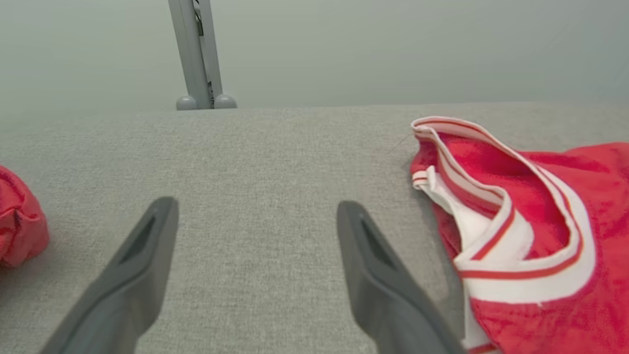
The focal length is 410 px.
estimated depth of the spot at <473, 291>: 0.173 m
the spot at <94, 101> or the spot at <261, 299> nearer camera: the spot at <261, 299>
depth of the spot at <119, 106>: 0.707 m
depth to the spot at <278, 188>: 0.282 m
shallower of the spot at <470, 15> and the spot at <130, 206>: the spot at <130, 206>
